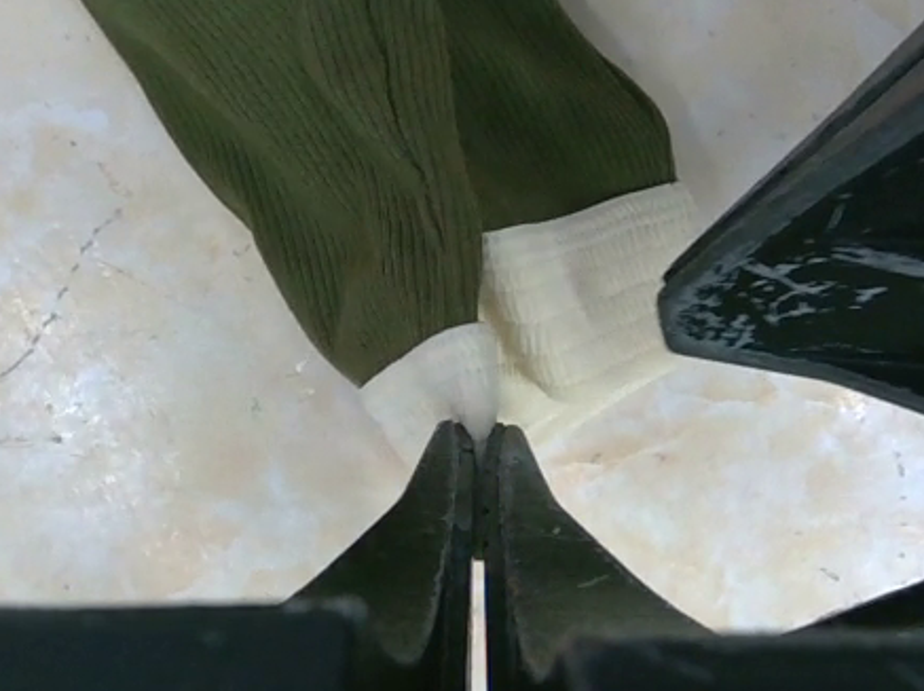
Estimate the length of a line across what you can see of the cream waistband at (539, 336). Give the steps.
Physical span ≈ 4.4 cm
Edges: (508, 228), (566, 429)
Apparent span = √((566 − 508)² + (429 − 228)²) = 209 px
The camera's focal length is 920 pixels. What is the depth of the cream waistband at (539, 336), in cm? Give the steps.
Depth = focal length × physical span ÷ apparent span = 920 × 4.4 ÷ 209 = 19.4 cm
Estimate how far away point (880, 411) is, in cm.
22.4
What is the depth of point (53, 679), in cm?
3.2
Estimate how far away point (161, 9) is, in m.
0.181
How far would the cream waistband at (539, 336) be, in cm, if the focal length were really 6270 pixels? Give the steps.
Depth = focal length × physical span ÷ apparent span = 6270 × 4.4 ÷ 209 = 132.0 cm
